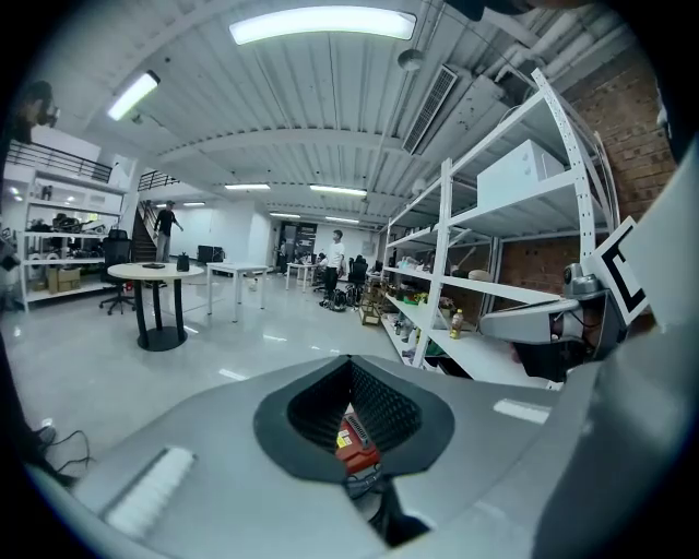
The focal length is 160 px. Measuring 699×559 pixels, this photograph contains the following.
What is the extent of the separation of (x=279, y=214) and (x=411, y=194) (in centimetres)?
388.9

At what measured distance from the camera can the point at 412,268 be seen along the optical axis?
205.8 centimetres

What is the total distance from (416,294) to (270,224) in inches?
189.77

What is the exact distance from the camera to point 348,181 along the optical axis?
350.0 centimetres

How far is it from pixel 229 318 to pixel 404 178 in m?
3.998

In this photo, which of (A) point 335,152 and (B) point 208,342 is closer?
(B) point 208,342

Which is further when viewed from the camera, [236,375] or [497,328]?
[236,375]

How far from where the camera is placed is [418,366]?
1157 millimetres

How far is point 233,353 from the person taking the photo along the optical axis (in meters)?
1.315

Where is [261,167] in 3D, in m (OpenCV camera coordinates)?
(-1.892, -2.374, 2.942)

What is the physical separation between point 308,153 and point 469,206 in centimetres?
270.7

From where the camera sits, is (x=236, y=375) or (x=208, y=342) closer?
(x=236, y=375)

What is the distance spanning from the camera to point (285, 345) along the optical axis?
1.685 meters

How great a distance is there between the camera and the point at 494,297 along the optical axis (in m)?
1.133

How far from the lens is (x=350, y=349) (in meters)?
1.827

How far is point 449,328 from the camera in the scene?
44.84 inches

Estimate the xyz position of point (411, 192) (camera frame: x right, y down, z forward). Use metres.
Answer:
(1.490, -2.029, 3.574)
